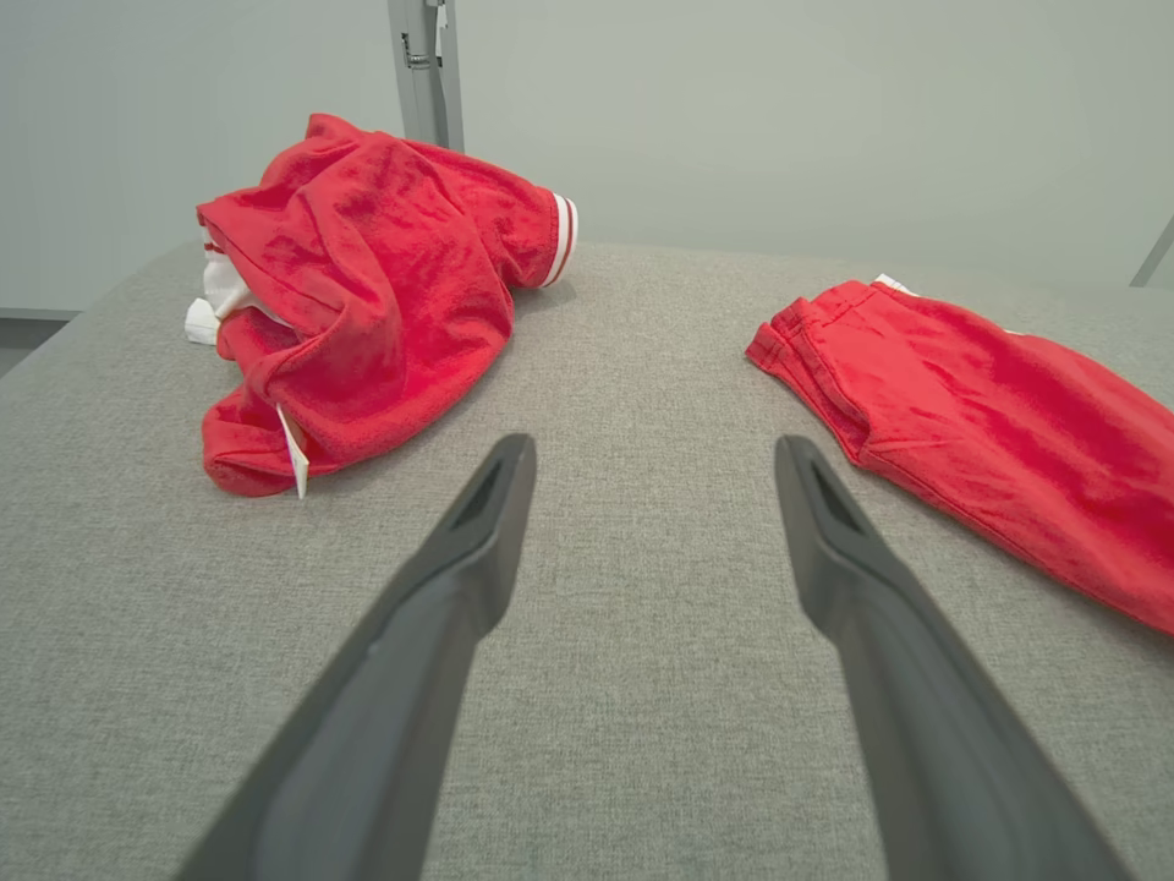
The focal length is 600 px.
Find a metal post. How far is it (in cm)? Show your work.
Position in the image: (427, 75)
Edges: (397, 77), (459, 73)
Apparent size = √((459 − 397)² + (77 − 73)²) = 62 px
Physical size ≈ 6.7 cm
Depth = focal length × physical size ÷ apparent size = 600 × 6.7 ÷ 62 = 64.8 cm
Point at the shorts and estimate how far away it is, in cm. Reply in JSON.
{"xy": [1076, 488], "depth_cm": 25.3}
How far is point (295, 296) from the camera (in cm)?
25.2
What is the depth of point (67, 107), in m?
0.630
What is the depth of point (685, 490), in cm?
26.0
